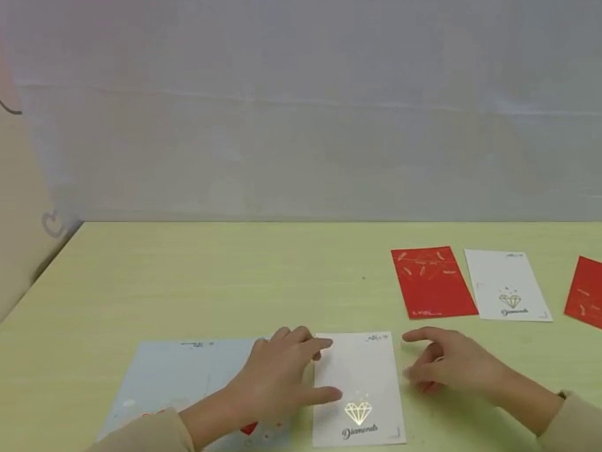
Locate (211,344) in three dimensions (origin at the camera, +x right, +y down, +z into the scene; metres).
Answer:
(-0.106, 0.157, 0.535)

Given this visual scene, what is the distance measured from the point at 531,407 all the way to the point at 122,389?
418 millimetres

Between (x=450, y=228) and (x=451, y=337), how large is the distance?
26.8 centimetres

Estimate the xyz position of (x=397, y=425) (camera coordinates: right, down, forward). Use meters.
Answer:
(0.100, 0.226, 0.437)

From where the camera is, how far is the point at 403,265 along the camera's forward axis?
2.000 feet

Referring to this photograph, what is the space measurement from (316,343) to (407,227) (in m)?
0.297

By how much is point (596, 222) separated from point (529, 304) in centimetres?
25.5

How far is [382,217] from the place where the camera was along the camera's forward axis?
67.0cm

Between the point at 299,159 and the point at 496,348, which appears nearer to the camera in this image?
the point at 496,348

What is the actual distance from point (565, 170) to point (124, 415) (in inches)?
27.48

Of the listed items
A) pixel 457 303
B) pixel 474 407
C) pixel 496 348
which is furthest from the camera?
pixel 457 303

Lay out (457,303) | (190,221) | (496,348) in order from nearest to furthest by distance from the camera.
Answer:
(496,348) < (457,303) < (190,221)

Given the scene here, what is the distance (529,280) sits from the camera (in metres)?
0.566

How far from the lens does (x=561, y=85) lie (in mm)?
565

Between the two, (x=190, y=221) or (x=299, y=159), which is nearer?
(x=299, y=159)

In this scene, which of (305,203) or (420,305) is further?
(305,203)

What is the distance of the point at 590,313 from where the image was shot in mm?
514

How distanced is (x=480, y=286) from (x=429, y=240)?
0.375ft

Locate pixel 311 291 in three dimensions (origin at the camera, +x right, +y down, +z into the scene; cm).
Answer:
(1.6, 10.0, 58.8)

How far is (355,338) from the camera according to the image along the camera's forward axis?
20.53 inches

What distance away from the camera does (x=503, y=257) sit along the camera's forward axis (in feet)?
1.989

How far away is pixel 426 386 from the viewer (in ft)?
1.477

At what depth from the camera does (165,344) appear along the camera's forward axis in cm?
53.6
